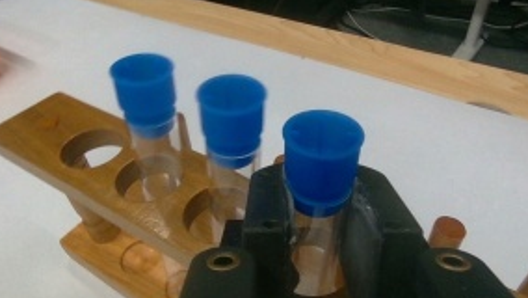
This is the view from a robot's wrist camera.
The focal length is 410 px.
<question>width of the blue cap at 322,135? Use mm. A rough figure will do.</question>
<answer>12</answer>
<question>how far away is the blue cap at 322,135 from the camera in this shot
Use mm. A rough figure will do.</question>
<answer>69</answer>
<question>How long do you think the blue cap at 322,135 is? Use mm. A rough figure will do.</question>
<answer>19</answer>
<question>Work out how far the end test tube at 142,71 is from the blue cap at 322,135. Use mm. A rough figure will do.</question>
<answer>59</answer>
